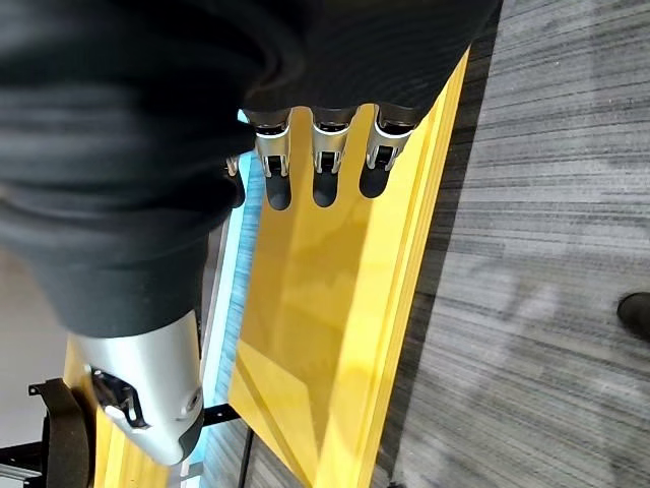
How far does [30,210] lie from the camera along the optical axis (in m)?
0.05

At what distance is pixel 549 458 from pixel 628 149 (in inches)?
18.59

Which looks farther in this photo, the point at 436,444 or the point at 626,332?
the point at 436,444

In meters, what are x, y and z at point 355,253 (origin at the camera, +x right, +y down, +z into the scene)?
(0.076, -0.011, 0.530)

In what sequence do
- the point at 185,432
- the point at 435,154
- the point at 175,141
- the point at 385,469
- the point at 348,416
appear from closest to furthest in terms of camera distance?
the point at 175,141 < the point at 185,432 < the point at 435,154 < the point at 348,416 < the point at 385,469

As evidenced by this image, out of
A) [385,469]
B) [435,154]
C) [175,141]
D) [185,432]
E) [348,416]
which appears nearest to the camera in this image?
[175,141]

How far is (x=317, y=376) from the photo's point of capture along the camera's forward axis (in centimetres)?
60.7

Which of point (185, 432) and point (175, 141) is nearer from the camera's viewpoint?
point (175, 141)

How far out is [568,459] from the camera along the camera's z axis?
485 millimetres

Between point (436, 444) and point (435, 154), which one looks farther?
point (436, 444)

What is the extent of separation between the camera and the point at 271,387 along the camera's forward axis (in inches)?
28.99

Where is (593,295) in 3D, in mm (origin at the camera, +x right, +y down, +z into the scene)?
(415, 52, 470)

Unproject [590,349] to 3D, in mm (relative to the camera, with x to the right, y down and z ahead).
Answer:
(412, 131, 471)

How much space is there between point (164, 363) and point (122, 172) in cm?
4.5

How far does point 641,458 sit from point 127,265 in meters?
0.66

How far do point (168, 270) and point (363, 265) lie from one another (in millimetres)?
467

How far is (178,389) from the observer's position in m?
0.08

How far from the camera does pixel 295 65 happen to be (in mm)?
64

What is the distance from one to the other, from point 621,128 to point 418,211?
312 millimetres

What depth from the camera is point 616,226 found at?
1.479ft

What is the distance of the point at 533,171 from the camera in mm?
520

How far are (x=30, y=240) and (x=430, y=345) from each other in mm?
693

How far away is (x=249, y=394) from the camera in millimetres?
820
